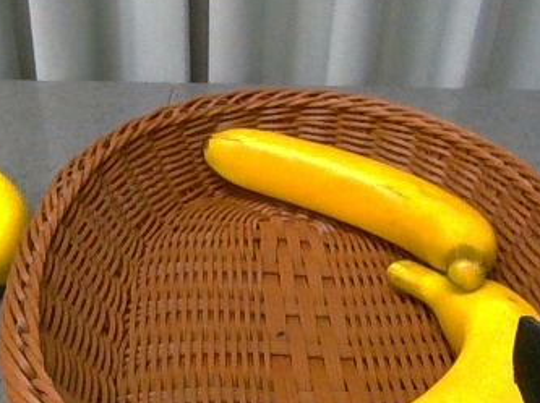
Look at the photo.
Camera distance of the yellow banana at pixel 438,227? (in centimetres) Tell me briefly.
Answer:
The camera is separated from the yellow banana at pixel 438,227 by 32.4 centimeters.
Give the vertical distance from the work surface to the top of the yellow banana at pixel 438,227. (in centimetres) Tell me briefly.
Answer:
The top of the yellow banana at pixel 438,227 is 5.7 centimeters above the work surface.
